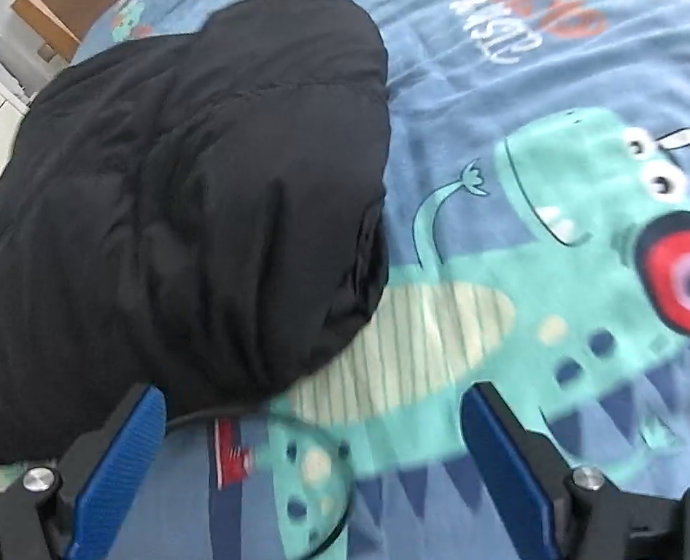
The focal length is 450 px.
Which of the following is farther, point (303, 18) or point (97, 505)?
point (303, 18)

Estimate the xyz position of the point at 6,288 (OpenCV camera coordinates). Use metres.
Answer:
(-0.224, 0.008, 0.236)

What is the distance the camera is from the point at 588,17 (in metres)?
0.28

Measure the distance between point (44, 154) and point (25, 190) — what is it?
0.03 meters

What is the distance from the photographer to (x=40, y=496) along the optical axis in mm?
63

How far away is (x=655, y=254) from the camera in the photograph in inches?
7.36

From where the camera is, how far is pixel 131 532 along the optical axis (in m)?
0.27

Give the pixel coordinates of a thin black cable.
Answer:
(335, 534)

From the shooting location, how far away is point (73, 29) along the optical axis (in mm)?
1472

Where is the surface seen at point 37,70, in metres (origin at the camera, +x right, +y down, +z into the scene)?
(-1.481, -1.018, 1.624)

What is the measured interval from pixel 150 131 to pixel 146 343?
124mm

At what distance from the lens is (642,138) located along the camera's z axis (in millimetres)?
215

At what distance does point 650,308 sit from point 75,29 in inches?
84.95

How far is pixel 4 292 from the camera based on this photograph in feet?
0.78

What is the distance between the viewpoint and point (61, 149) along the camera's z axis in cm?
24.1

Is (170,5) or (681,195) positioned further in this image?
(170,5)

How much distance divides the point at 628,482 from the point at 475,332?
0.355ft

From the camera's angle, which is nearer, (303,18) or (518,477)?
(518,477)
